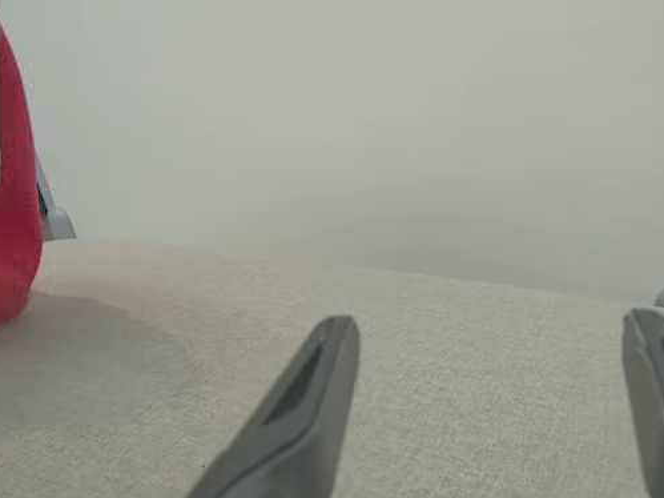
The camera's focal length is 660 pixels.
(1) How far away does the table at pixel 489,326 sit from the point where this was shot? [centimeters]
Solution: Around 36.6 cm.
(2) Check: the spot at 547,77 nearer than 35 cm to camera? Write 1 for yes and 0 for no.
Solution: 0
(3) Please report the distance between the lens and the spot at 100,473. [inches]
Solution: Close to 12.0 in.
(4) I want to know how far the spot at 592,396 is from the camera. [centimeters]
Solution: Looks like 29.0 cm.
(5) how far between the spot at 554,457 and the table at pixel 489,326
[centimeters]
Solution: It's about 11.6 cm.
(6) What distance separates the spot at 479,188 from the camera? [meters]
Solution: About 0.685 m from the camera.
